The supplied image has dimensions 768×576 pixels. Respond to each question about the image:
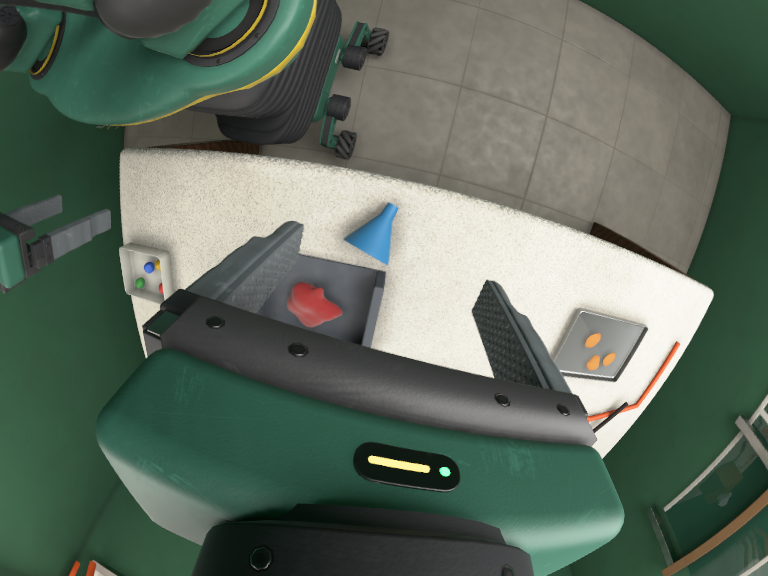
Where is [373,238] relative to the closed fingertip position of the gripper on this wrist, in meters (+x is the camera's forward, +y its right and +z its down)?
(0.377, -0.023, -0.077)

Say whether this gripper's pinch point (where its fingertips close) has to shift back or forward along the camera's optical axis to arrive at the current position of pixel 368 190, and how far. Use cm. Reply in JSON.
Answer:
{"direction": "forward", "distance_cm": 41.0}

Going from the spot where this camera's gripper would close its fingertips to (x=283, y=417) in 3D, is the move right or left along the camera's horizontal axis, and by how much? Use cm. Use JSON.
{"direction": "left", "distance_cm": 2.2}

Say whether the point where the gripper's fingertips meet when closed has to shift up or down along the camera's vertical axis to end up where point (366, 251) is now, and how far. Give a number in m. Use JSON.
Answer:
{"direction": "up", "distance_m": 0.053}

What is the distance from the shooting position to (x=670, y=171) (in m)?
1.135

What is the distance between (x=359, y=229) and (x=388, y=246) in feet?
0.203

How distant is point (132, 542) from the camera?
3.619 ft

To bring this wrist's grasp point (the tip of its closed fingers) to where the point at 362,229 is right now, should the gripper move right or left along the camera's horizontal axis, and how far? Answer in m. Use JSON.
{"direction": "left", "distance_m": 0.044}

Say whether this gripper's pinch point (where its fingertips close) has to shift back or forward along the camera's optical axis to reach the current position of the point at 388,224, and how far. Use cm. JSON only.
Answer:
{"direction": "forward", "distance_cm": 39.7}

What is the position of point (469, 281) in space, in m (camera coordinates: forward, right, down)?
(0.667, 0.183, -0.014)

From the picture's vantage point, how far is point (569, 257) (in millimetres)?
626

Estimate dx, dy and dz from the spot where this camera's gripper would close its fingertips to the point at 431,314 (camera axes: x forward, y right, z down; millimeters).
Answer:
(521, 102, 70)

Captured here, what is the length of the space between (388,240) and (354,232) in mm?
64

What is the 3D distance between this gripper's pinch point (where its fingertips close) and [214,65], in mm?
282

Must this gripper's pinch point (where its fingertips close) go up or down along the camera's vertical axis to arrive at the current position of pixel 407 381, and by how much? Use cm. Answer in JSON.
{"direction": "down", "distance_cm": 3.2}

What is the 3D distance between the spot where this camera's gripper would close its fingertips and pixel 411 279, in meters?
0.490

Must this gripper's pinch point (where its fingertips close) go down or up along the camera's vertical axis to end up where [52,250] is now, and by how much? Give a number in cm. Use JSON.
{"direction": "up", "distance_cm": 2.6}

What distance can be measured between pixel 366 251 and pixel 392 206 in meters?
0.105

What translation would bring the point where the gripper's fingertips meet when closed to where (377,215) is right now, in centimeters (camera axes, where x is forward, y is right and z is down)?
(43.1, -1.7, -13.2)

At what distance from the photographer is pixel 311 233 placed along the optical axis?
2.097 ft
